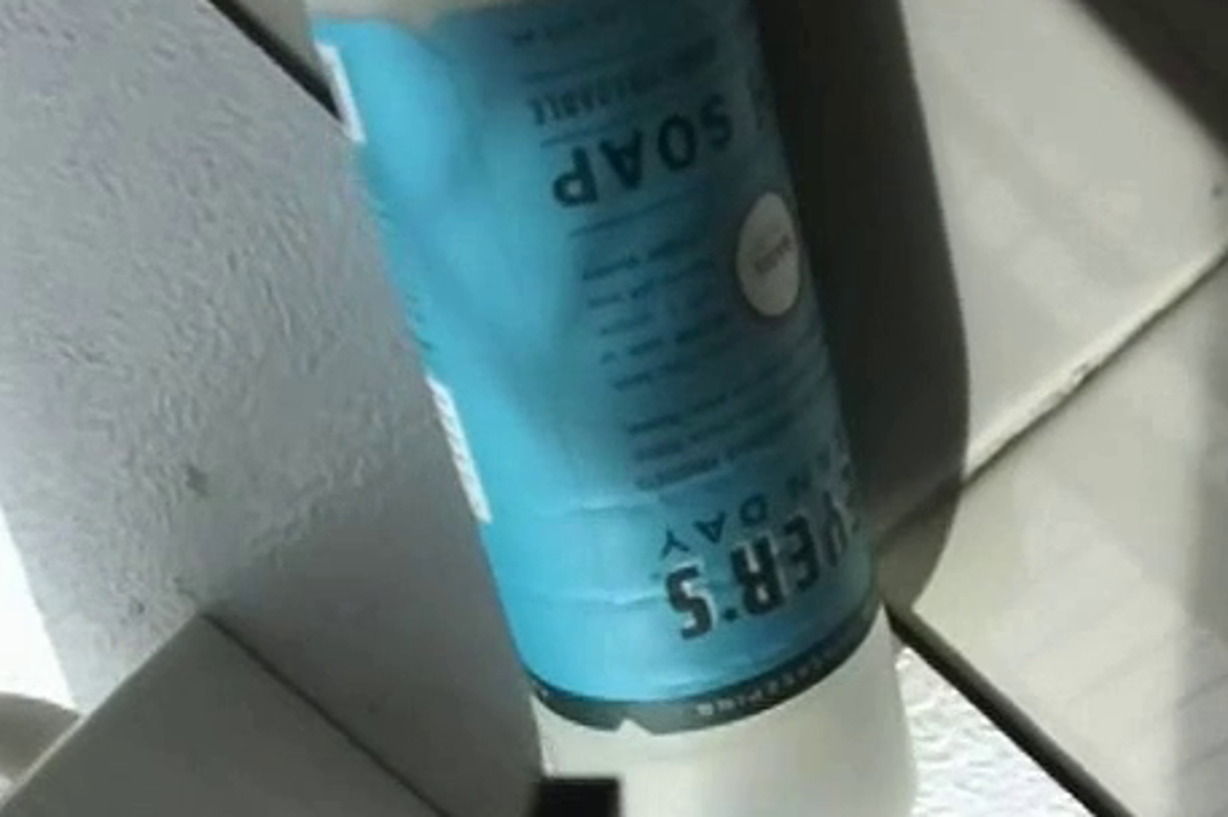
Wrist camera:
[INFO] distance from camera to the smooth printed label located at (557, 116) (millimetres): 259
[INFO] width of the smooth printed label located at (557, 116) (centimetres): 5.8
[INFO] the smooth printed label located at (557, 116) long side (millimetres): 112
